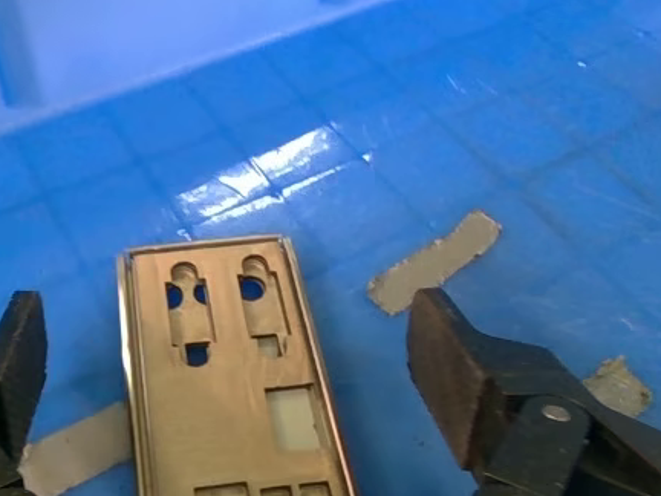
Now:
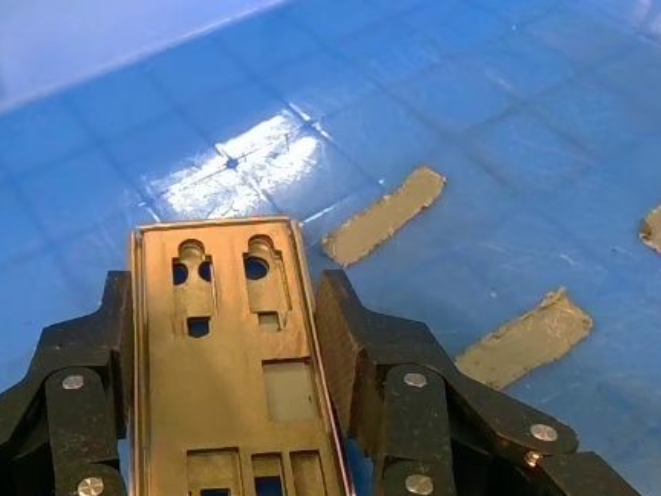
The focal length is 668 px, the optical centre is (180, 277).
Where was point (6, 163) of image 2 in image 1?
[40, 176]
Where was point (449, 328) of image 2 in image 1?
hidden
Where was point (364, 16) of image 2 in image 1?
[420, 39]
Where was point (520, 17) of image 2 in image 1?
[585, 51]
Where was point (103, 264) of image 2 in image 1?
hidden
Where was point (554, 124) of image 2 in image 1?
[618, 172]
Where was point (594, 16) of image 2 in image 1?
out of view
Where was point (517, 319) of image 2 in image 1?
hidden
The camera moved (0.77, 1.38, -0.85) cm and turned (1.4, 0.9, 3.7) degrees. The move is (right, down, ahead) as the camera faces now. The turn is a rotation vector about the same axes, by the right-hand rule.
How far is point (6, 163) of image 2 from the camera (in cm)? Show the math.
Match in image 1: (40, 176)
Lens distortion: small
Without the rotation = (40, 176) rotated by (-1.4, -0.9, -3.7) degrees = (24, 202)
Disparity in y = 202 - 163 = 39 px
Pixels from centre = 202 - 277 = -75 px
Depth = (focal length * move down - pixels from centre * move ahead) / disparity = (668 * 1.38 - (-75) * (-0.85)) / 39 = (921.84 - 63.75) / 39 = 858.09 / 39 = 22.0 cm
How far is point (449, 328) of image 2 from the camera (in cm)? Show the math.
Match in image 1: hidden, so can't triangulate
Estimated depth ~ 17.0 cm
